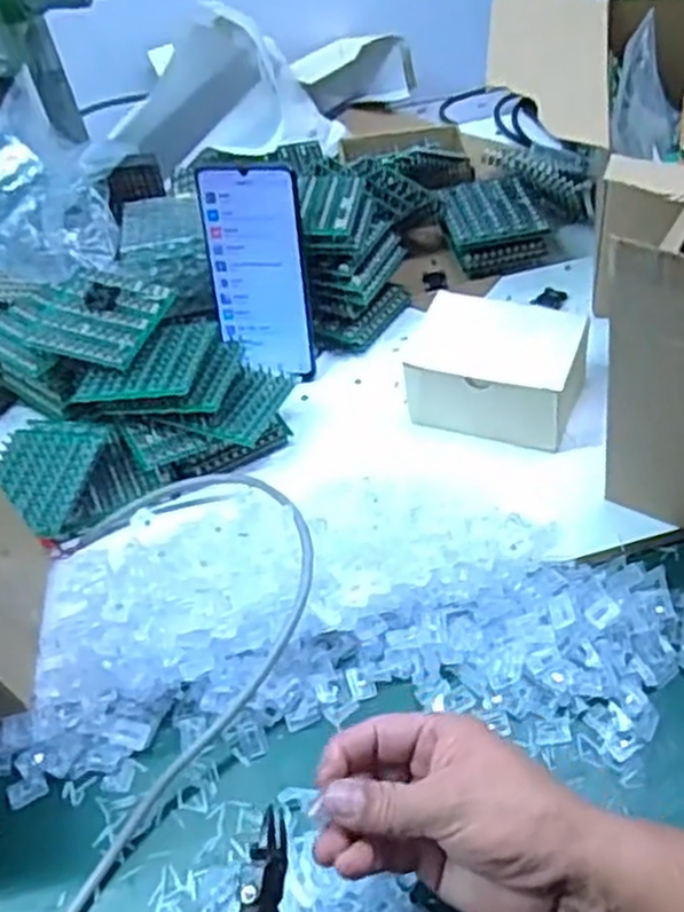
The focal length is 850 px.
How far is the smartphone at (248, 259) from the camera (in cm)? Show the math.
Opposite edges: (246, 166), (269, 370)
True size parallel to the image plane ≈ 15.9 cm
Size in the image = sqrt((269 - 246)^2 + (370 - 166)^2) = 205 px
Depth = focal length * true size / size in the image = 850 * 15.9 / 205 = 65.9 cm
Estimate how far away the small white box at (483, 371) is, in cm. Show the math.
Opposite edges: (401, 348), (583, 384)
True size parallel to the image plane ≈ 14.2 cm
Size in the image = sqrt((583 - 401)^2 + (384 - 348)^2) = 186 px
Depth = focal length * true size / size in the image = 850 * 14.2 / 186 = 64.9 cm
